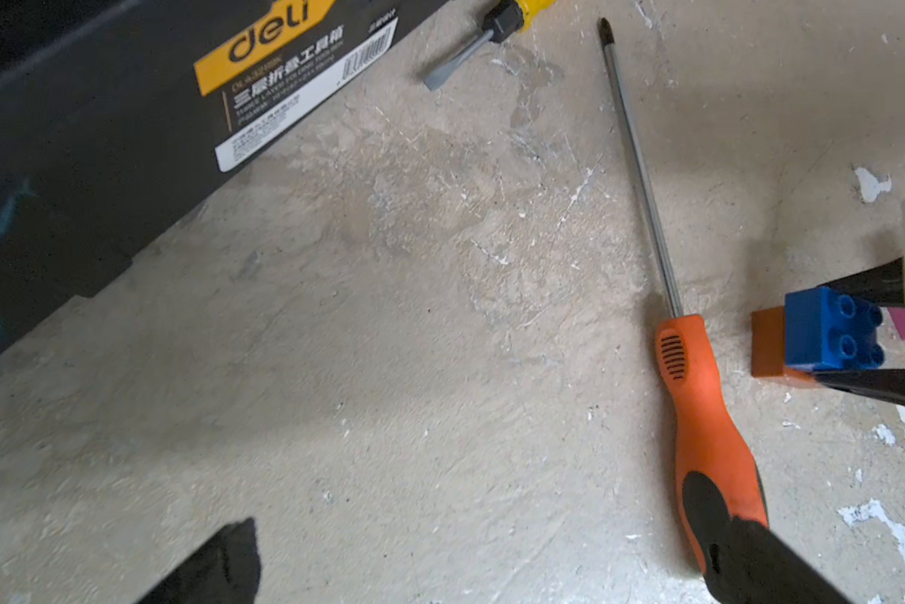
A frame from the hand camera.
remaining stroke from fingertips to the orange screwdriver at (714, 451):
8.7 centimeters.
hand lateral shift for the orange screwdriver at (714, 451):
8.7 centimeters to the right.
